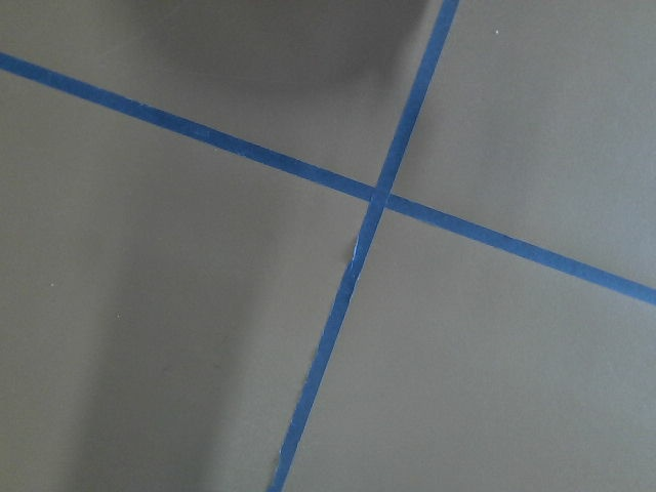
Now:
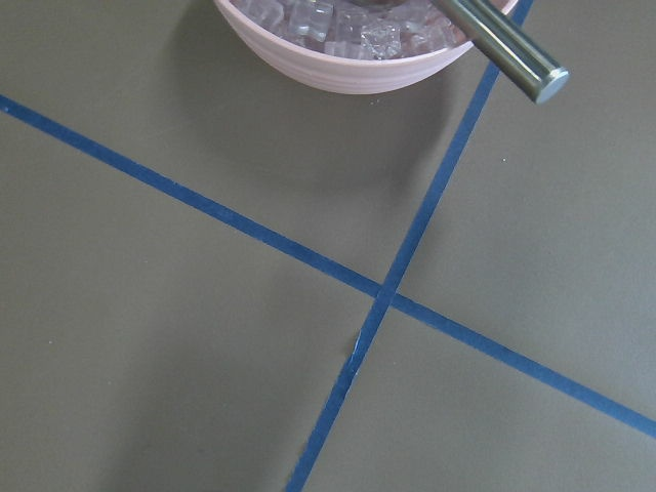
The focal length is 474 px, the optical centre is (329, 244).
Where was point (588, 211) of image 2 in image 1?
[590, 80]
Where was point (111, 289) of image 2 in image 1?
[100, 225]
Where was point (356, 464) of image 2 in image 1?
[366, 361]
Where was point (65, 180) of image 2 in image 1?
[26, 117]
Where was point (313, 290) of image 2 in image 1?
[304, 201]
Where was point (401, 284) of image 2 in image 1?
[395, 184]
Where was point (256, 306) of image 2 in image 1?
[250, 225]
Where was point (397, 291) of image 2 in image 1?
[391, 192]
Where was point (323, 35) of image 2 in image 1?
out of view
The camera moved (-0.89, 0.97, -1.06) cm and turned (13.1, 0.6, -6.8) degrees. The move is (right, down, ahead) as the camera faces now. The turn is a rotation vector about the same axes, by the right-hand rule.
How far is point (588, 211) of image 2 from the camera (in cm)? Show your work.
Same point in image 1: (590, 80)
Lens distortion: small
Without the rotation = (590, 80) rotated by (-13.1, -0.6, 6.8) degrees = (583, 224)
Parallax in y = 224 - 211 = 13 px
Pixels from centre = 224 - 244 = -20 px
Depth = (focal length · move down - pixels from centre · move ahead) / parallax = (474 · 0.97 - (-20) · (-1.06)) / 13 = (459.78 - 21.2) / 13 = 438.58 / 13 = 33.7 cm
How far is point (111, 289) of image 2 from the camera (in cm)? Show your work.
Same point in image 1: (100, 225)
Lens distortion: small
Without the rotation = (100, 225) rotated by (-13.1, -0.6, 6.8) degrees = (89, 306)
Parallax in x = 89 - 111 = -22 px
Pixels from centre = 89 - 329 = -240 px
Depth = (focal length · move right - pixels from centre · move ahead) / parallax = (474 · (-0.89) - (-240) · (-1.06)) / (-22) = (-421.86 - 254.4) / (-22) = -676.26 / (-22) = 30.7 cm
